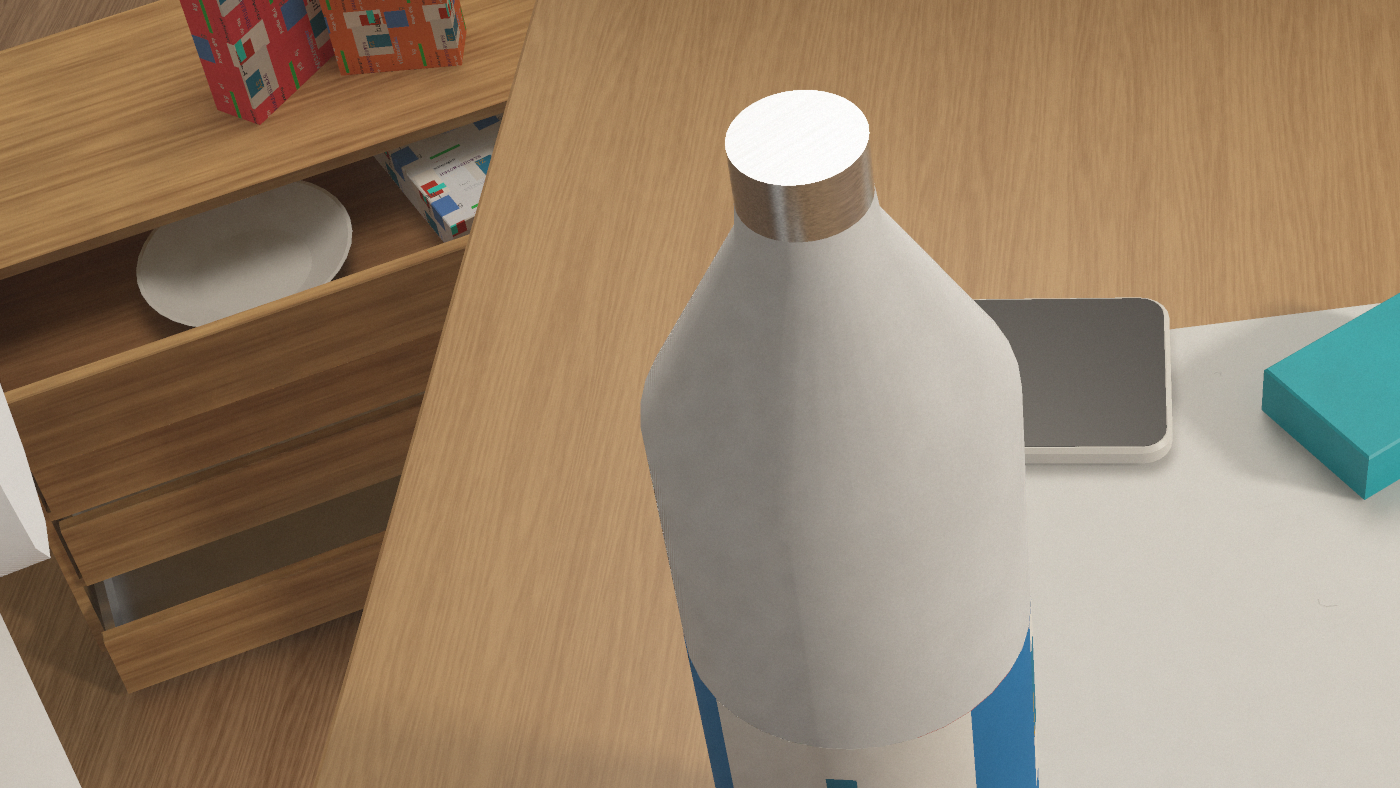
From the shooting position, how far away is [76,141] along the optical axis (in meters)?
1.807

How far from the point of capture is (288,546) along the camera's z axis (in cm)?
204.4

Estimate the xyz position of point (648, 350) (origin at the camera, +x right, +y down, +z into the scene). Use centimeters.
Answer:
(-1.9, -1.6, 91.1)

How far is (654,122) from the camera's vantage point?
1001mm

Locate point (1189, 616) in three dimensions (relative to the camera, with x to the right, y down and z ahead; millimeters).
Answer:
(159, 72, 797)

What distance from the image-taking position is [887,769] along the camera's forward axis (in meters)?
0.596

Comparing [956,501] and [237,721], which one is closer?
[956,501]

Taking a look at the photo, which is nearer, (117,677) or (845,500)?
(845,500)

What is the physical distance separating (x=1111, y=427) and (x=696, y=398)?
13.30 inches

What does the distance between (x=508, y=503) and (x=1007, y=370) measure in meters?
0.345

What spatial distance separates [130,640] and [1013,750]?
55.19 inches

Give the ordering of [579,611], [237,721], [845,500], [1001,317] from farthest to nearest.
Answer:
[237,721], [1001,317], [579,611], [845,500]

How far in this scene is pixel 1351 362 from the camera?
32.85 inches

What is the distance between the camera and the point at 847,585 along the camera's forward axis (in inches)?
21.44

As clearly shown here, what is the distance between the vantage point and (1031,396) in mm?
860

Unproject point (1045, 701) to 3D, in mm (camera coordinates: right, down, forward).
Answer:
(110, 98, 781)

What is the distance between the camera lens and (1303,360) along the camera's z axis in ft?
2.749

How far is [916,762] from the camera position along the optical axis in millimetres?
596

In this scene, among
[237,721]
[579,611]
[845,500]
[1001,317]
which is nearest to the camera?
[845,500]

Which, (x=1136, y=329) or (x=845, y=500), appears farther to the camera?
(x=1136, y=329)

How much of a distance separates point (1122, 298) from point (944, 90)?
5.80 inches

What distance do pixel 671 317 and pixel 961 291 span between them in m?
0.373

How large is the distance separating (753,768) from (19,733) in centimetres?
24.5
